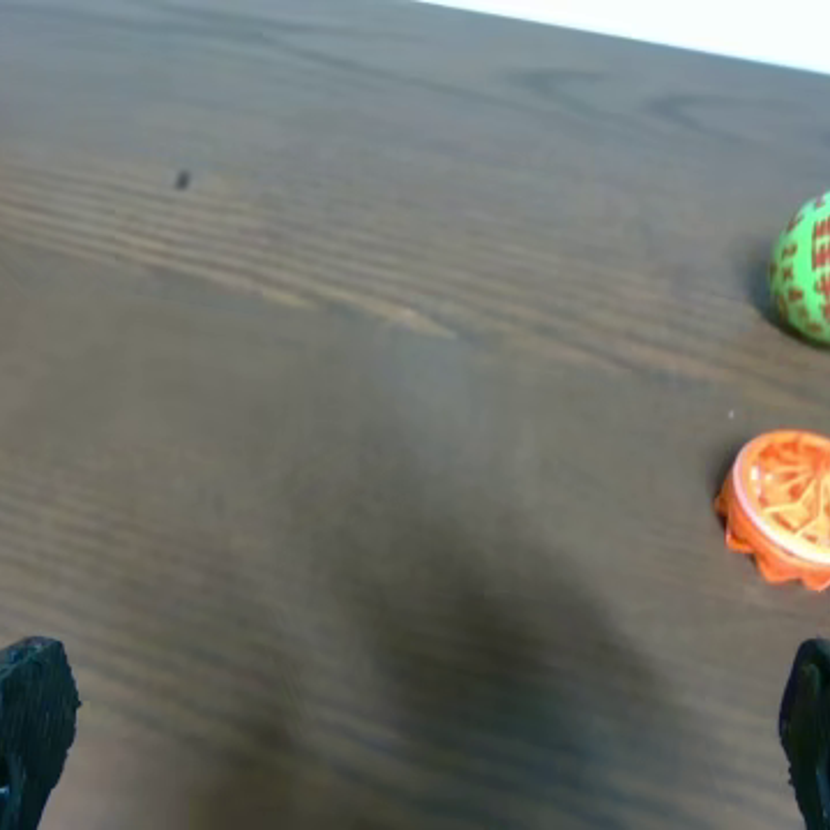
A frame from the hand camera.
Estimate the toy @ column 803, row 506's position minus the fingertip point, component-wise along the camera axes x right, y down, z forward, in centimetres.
(12.8, -0.4, 15.0)

